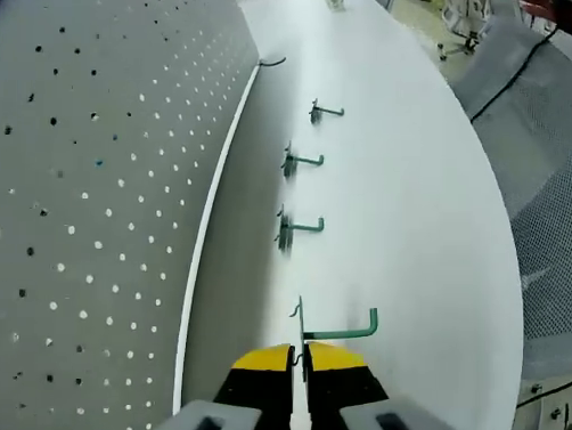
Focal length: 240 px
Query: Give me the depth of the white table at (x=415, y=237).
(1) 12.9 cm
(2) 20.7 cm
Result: (2) 20.7 cm
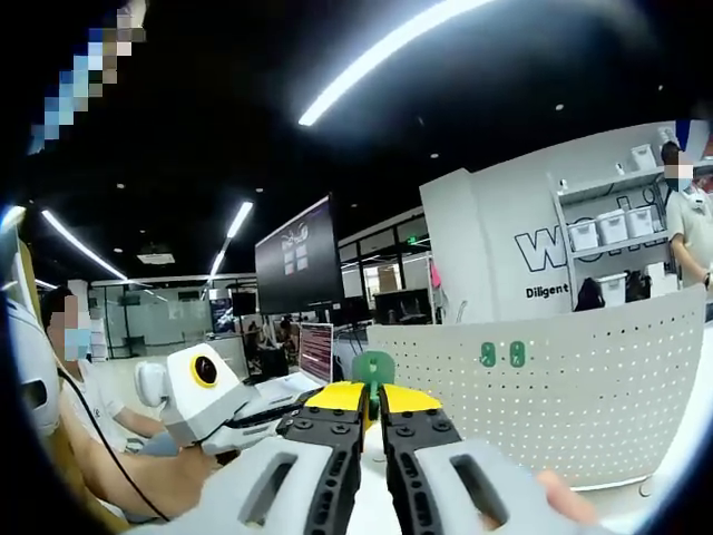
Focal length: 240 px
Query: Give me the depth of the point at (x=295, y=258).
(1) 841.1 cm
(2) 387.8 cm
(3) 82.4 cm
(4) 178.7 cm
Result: (3) 82.4 cm
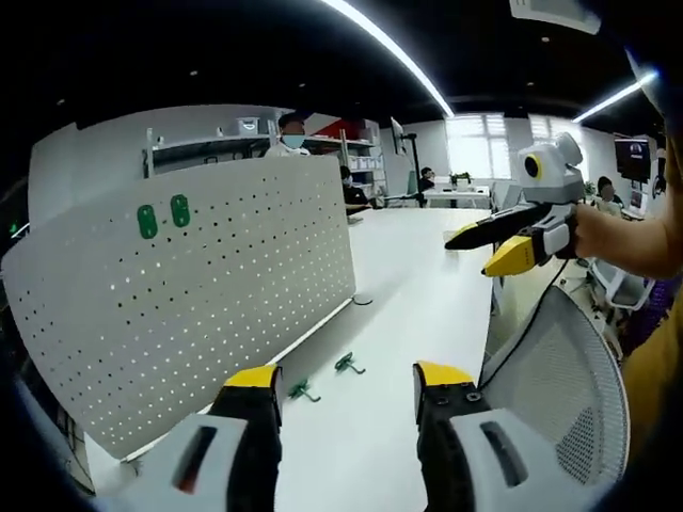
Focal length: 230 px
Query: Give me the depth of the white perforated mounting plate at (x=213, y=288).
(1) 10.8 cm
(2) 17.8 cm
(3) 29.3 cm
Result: (3) 29.3 cm
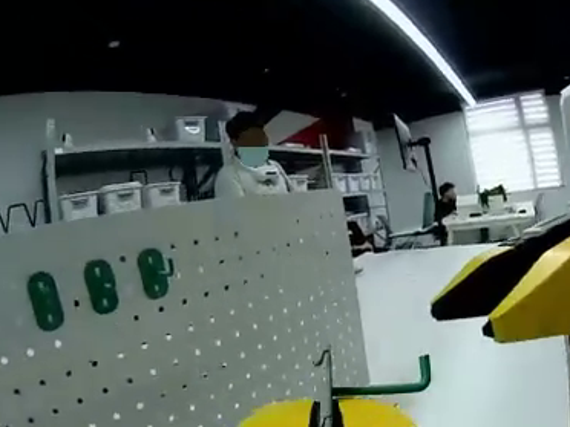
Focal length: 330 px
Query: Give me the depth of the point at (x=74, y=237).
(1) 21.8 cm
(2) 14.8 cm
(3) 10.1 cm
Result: (1) 21.8 cm
